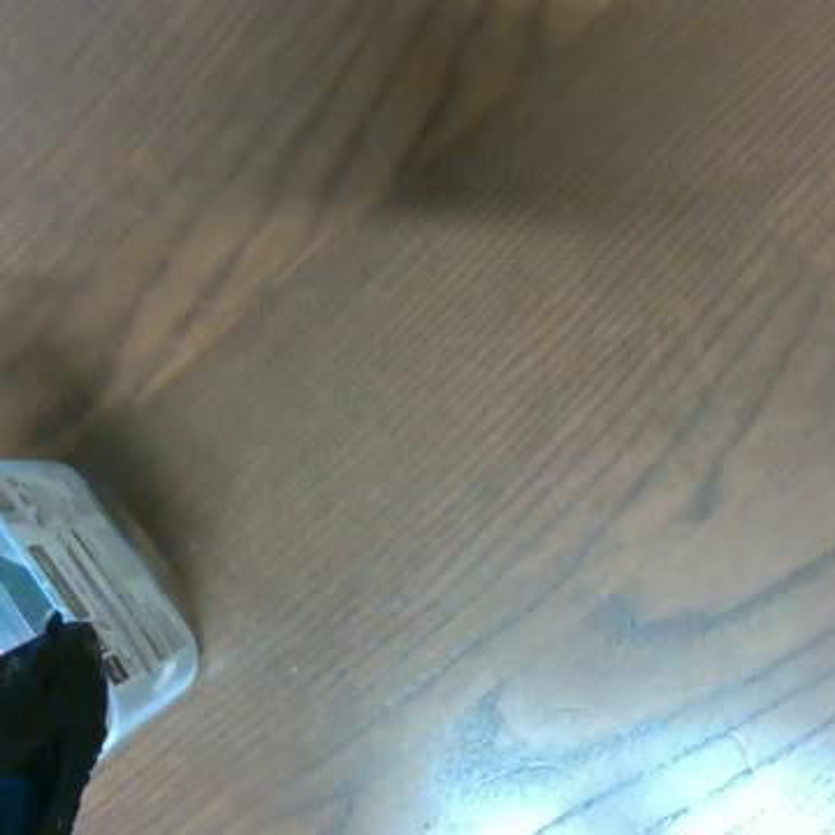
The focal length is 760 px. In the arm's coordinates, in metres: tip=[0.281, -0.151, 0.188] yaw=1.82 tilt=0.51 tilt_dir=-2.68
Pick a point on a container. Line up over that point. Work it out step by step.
Container: pixel (5, 532)
Where the gripper would land: (538, 542)
Gap right in the picture ≈ -0.163 m
Gap up in the picture ≈ 0.007 m
Picture right, in the arm's axes = (cos(yaw), sin(yaw)) = (cos(1.82), sin(1.82)) = (-0.247, 0.969)
Picture up, in the arm's axes = (-sin(yaw), cos(yaw)) = (-0.969, -0.247)
Move = gap right · picture right + gap up · picture up = -0.163 · (-0.247, 0.969) + 0.007 · (-0.969, -0.247) = (0.033, -0.160) m
Target = tip + move = (0.281, -0.151) + (0.033, -0.160) = (0.314, -0.311) m
Length of the move = √(0.033² + (-0.160)²) = 0.163 m
Lined up before moving (within 0.02 m)? 0.163 ≥ 0.02, so no
